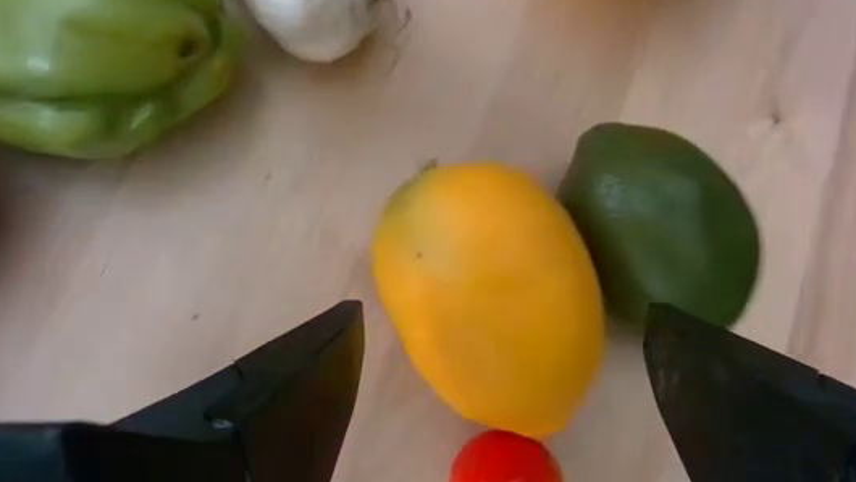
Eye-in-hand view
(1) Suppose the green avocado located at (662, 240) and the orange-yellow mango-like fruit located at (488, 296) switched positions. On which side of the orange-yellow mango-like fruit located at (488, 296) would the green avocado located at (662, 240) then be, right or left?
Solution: left
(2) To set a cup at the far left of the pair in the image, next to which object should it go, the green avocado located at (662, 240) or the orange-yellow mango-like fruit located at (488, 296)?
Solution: the orange-yellow mango-like fruit
